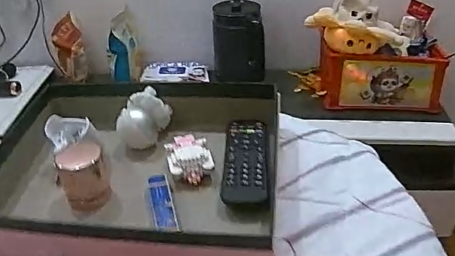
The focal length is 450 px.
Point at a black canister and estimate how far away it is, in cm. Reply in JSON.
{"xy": [238, 29], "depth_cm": 111.8}
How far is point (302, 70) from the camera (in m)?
1.315
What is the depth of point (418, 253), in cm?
35.1
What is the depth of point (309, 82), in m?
1.227
